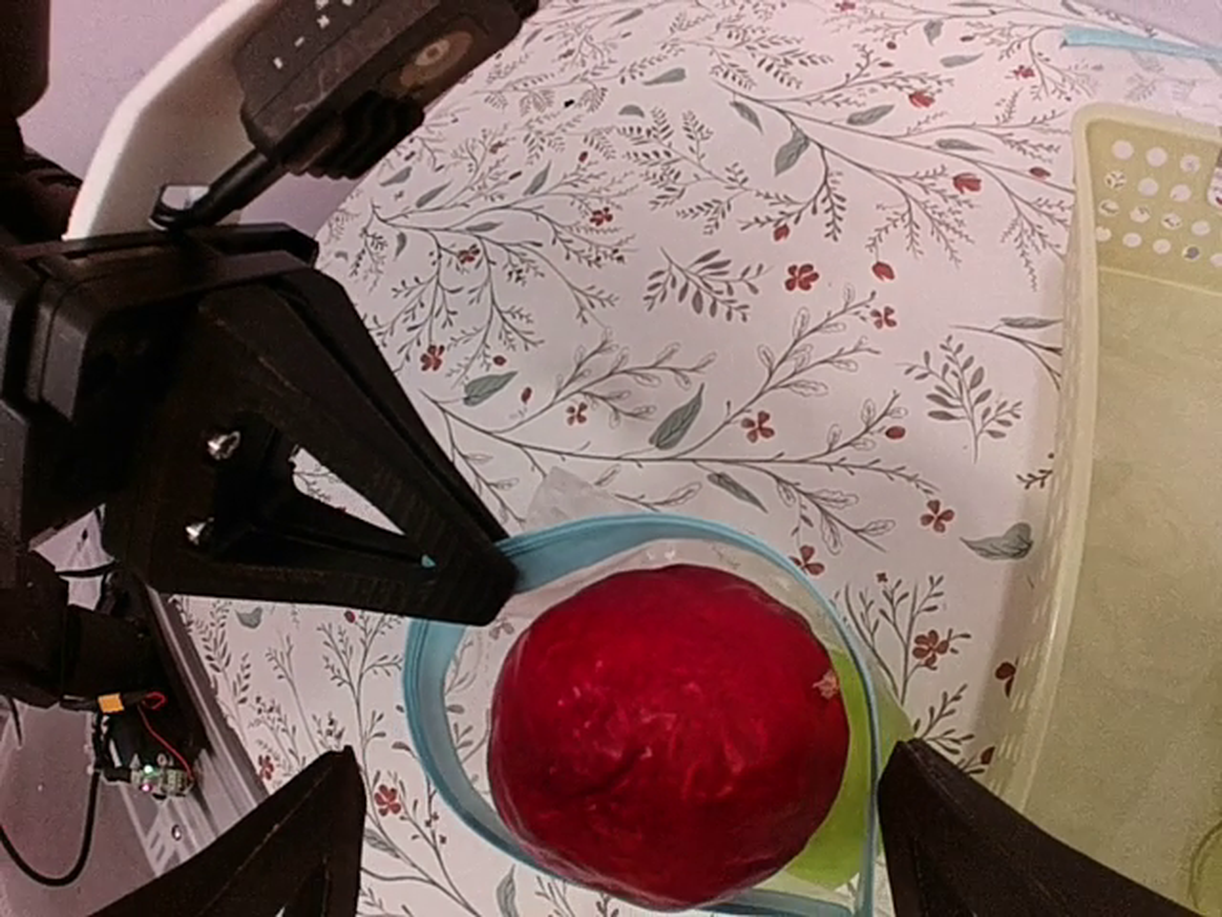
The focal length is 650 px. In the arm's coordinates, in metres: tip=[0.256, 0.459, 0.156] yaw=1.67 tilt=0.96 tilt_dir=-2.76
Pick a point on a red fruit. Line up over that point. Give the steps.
Red fruit: pixel (669, 744)
Where the gripper would land: (627, 788)
Gap right in the picture ~ 0.008 m
Gap up in the picture ~ 0.006 m
Picture right, in the arm's axes = (cos(yaw), sin(yaw)) = (cos(1.67), sin(1.67)) = (-0.099, 0.995)
Picture up, in the arm's axes = (-sin(yaw), cos(yaw)) = (-0.995, -0.099)
Move = gap right * picture right + gap up * picture up = 0.008 * (-0.099, 0.995) + 0.006 * (-0.995, -0.099) = (-0.007, 0.007) m
New position = tip + move = (0.256, 0.459) + (-0.007, 0.007) = (0.249, 0.466) m
Distance to move = sqrt((-0.007)**2 + 0.007**2) = 0.010 m
Lined up to begin with (within 0.02 m)? 0.010 < 0.02, so yes
